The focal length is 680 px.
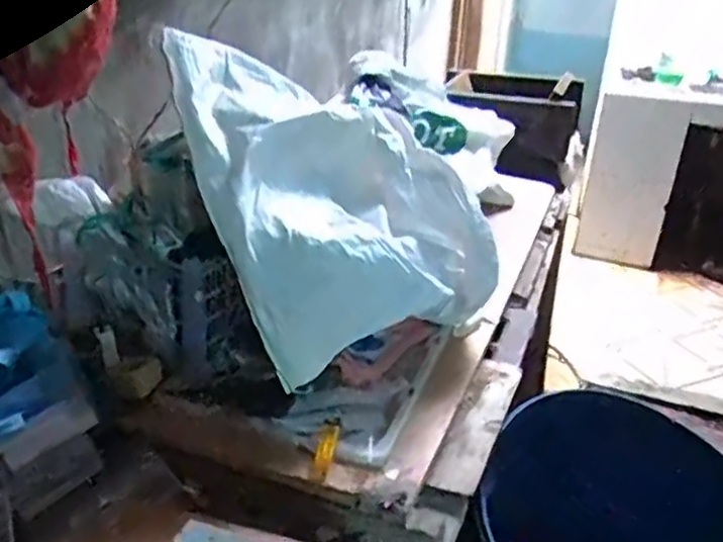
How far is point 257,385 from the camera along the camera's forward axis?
37.97 inches

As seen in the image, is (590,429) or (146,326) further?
(590,429)

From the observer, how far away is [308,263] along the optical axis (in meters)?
0.93

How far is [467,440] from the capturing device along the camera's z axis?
95.3 centimetres

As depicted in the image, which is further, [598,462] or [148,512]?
[598,462]

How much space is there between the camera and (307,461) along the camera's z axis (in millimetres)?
868

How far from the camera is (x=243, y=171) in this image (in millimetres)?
940

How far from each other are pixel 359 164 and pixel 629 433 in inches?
26.91

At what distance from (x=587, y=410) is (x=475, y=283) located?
37.1 cm

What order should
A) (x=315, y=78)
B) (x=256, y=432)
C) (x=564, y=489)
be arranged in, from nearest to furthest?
(x=256, y=432), (x=564, y=489), (x=315, y=78)

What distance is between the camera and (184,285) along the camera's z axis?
0.95 meters

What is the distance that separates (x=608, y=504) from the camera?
4.138ft

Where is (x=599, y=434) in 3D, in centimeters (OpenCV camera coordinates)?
(43.9, 30.1, 125.4)

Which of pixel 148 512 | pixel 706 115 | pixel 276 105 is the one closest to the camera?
pixel 148 512

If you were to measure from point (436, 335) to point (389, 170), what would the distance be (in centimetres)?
28.6

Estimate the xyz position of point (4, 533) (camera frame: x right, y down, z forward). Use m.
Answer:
(-0.383, 0.281, 0.730)

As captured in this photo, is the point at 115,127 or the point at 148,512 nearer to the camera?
the point at 148,512

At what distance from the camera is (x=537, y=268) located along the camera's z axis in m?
1.50

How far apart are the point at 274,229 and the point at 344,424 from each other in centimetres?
28.3

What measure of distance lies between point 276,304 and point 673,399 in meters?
1.88

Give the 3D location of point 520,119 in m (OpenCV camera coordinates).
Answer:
(0.466, -0.442, 1.990)

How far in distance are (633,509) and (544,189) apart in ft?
2.61

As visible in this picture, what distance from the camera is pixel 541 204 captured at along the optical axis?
5.418ft
